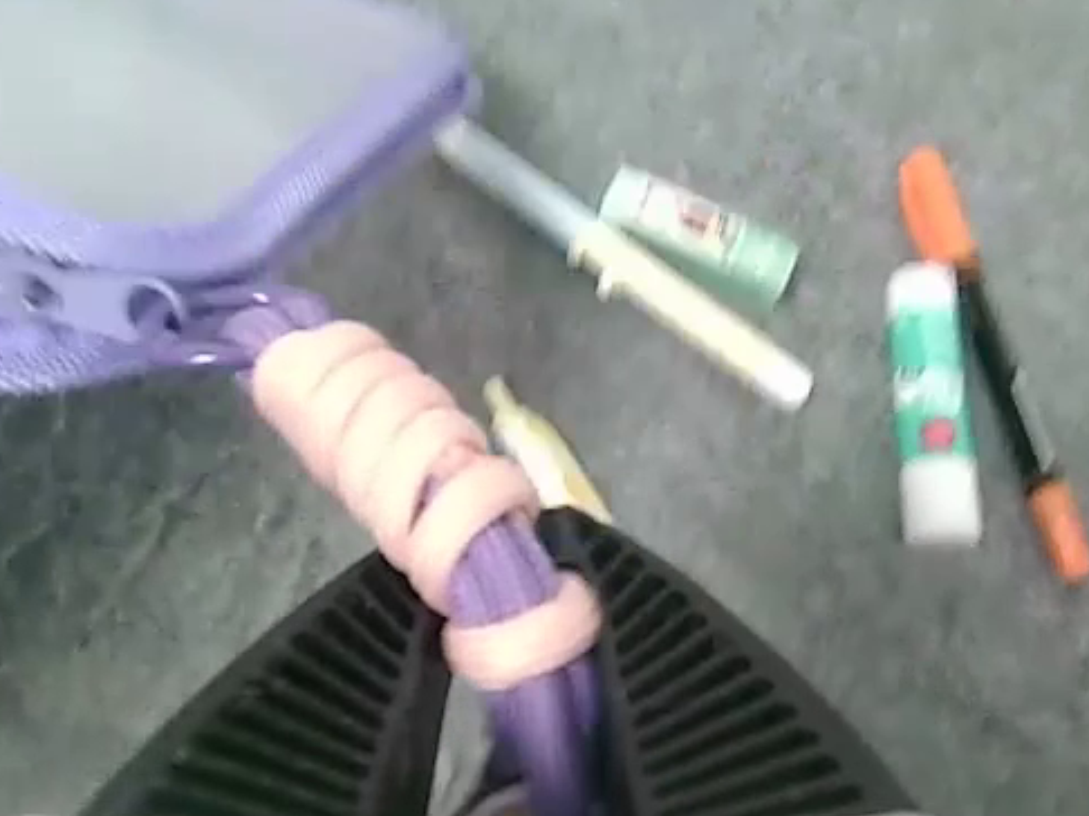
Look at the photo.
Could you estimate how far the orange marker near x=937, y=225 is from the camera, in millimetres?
318mm
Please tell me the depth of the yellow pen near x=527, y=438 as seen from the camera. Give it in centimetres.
27.2cm
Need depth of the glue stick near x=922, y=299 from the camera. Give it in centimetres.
29.7cm
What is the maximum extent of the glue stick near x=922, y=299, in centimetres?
8.5cm
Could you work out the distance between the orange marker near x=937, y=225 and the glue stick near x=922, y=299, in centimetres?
3.5cm
